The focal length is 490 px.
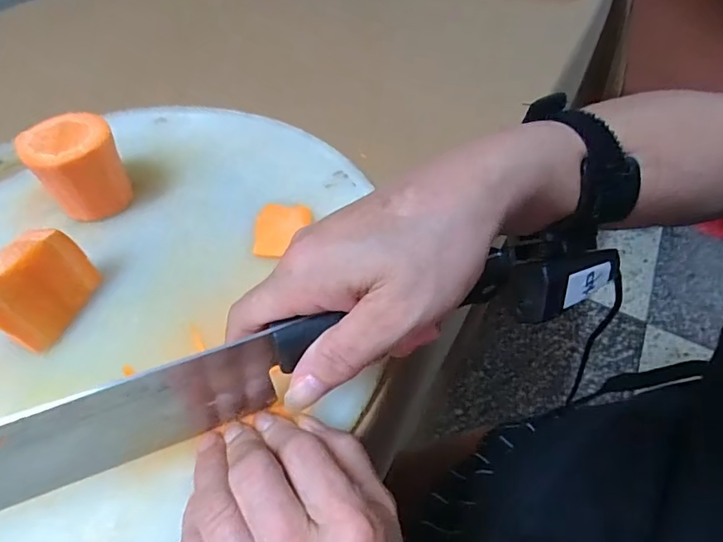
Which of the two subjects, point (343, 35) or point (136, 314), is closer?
point (136, 314)

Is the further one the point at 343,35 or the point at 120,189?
the point at 343,35

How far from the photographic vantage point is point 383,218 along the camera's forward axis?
178 mm

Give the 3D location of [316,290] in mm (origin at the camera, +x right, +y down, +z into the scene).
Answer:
(-16, 6, 178)

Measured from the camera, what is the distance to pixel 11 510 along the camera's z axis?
22.5 cm

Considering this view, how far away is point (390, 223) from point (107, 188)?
234mm

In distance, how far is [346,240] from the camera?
0.18 m

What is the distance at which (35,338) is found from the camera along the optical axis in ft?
0.87

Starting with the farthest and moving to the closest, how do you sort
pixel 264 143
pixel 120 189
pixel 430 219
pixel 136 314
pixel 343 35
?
pixel 343 35
pixel 264 143
pixel 120 189
pixel 136 314
pixel 430 219

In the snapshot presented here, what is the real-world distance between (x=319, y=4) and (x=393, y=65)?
0.14 meters

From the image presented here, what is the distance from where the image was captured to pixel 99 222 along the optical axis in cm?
33.5

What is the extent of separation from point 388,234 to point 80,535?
0.598ft

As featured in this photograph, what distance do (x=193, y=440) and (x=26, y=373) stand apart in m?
0.10

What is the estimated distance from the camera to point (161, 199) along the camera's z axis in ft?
1.16

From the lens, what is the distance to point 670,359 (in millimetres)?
1047

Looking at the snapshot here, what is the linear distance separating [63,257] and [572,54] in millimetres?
675

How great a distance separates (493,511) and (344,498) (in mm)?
215

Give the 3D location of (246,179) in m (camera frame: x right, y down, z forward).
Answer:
(-0.084, -0.069, 0.363)

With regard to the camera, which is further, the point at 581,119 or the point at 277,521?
the point at 581,119

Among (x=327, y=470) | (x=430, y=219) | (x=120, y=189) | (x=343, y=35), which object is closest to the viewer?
(x=430, y=219)

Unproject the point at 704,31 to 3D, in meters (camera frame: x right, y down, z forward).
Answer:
(0.639, -0.447, 0.854)

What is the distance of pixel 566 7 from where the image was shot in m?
0.60

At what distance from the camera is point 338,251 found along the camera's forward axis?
17.4 cm
